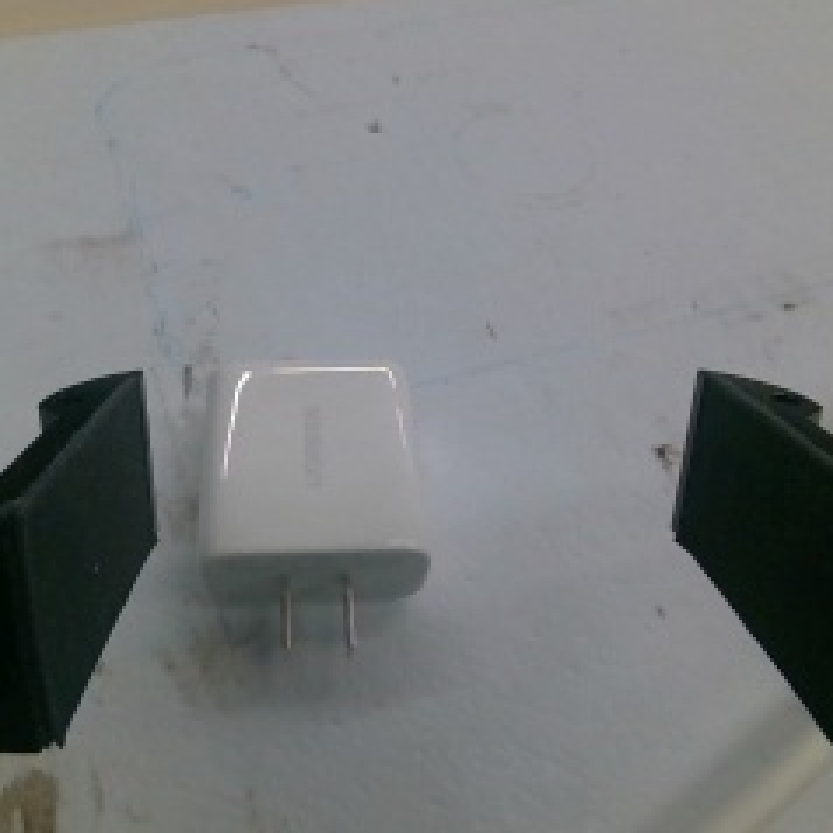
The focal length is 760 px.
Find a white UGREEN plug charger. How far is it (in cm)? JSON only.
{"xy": [309, 498], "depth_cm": 14.9}
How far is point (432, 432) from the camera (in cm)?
19.3
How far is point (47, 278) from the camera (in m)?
0.220
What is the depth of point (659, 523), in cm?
18.1
